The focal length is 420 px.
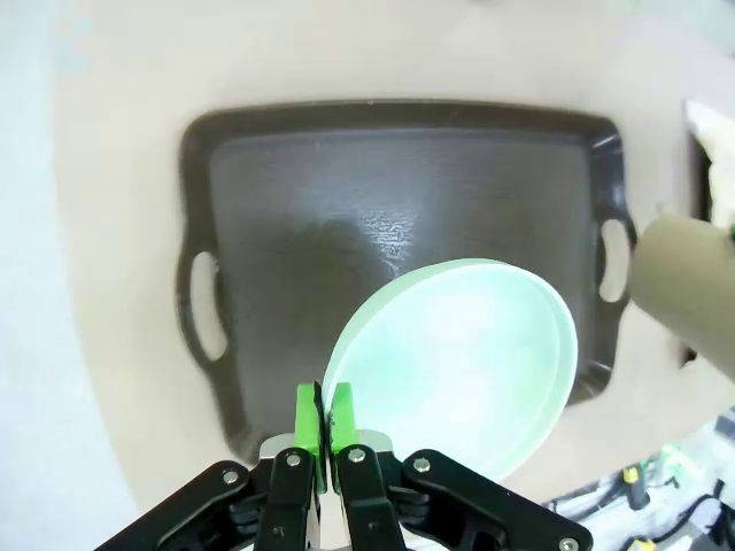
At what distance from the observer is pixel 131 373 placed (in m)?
0.323

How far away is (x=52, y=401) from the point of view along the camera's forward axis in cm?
31.2

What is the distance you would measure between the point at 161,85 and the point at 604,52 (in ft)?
1.410

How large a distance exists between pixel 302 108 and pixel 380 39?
0.096 m

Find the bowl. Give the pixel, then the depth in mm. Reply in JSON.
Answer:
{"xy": [459, 357], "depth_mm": 173}

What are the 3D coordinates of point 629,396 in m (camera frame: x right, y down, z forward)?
(0.342, 0.142, 0.435)

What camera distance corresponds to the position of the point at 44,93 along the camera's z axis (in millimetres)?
258

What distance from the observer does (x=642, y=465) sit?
67.9 cm

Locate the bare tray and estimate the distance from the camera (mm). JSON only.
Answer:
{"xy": [345, 184], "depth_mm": 320}

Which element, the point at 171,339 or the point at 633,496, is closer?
the point at 171,339

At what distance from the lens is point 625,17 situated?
33.5 cm

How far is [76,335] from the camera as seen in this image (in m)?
0.307

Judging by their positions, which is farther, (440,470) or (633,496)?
(633,496)

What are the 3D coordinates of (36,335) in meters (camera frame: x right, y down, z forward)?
(-0.295, 0.048, 0.299)

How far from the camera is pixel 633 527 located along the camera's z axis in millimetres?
731

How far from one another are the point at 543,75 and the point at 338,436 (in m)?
0.371

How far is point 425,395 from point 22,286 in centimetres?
35.2

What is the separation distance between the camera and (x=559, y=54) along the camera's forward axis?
1.086 ft

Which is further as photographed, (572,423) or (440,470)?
(572,423)
